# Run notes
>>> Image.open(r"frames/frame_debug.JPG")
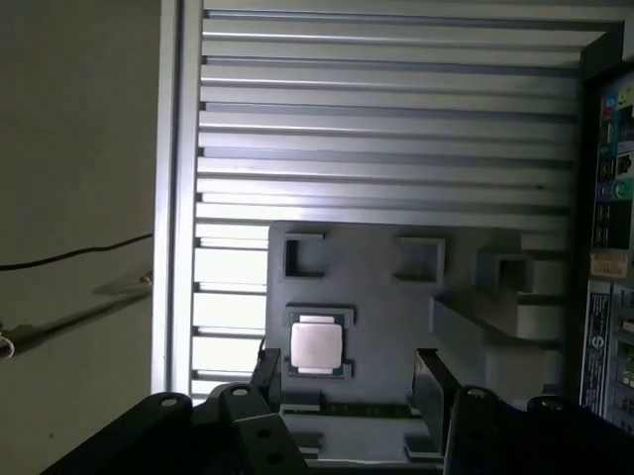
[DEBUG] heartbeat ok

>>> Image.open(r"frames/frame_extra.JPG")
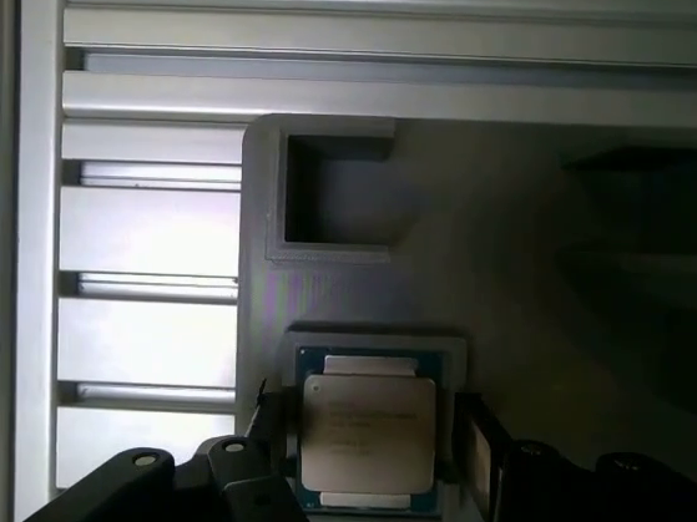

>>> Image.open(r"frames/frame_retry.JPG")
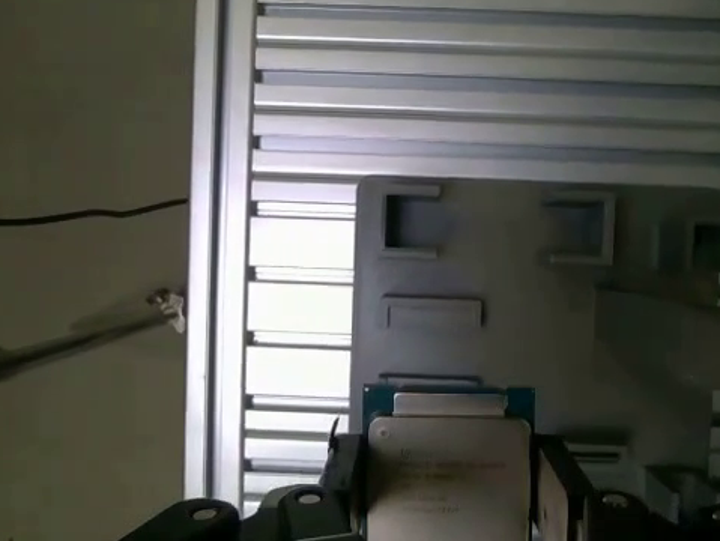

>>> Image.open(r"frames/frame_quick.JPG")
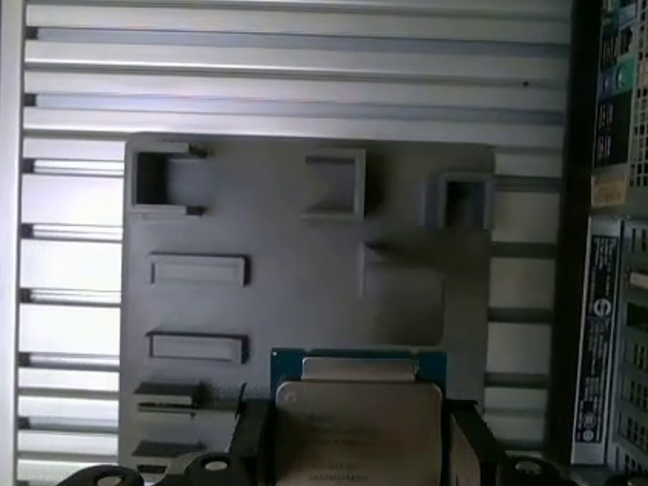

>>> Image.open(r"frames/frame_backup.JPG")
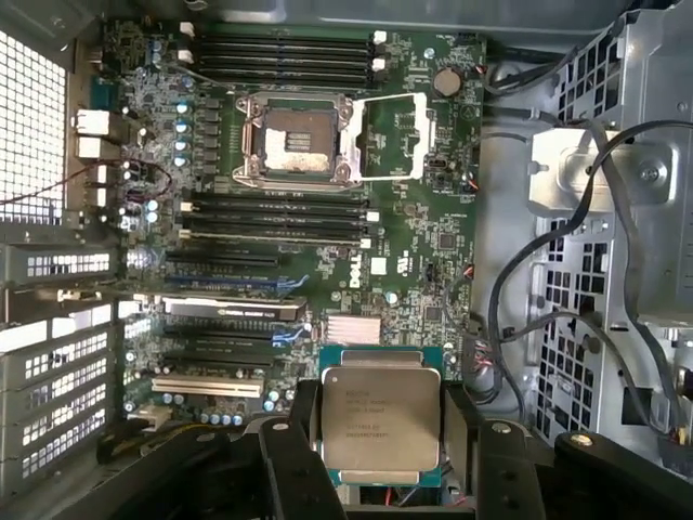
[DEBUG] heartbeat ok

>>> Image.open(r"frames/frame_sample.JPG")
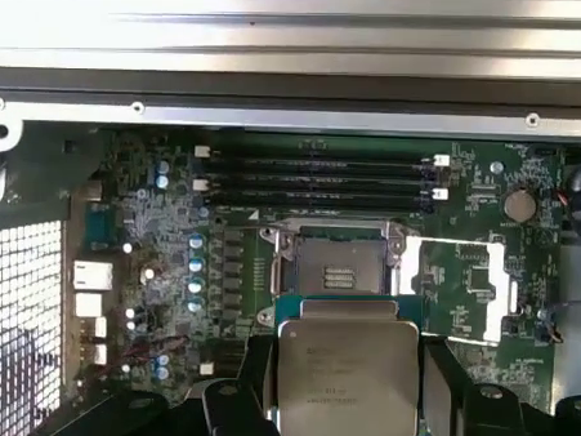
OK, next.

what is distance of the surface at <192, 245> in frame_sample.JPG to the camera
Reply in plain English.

Somewhere near 0.328 metres.

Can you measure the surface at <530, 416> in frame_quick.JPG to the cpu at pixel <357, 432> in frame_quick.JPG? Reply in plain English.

Estimated: 0.250 metres.

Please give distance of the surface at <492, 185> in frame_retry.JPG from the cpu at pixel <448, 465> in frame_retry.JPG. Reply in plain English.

About 0.225 metres apart.

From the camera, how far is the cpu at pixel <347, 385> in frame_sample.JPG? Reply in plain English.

Approximately 0.157 metres.

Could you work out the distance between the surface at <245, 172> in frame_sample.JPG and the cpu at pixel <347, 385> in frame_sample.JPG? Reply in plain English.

0.193 metres

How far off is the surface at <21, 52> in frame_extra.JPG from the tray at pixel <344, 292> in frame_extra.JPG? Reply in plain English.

It's about 0.140 metres.

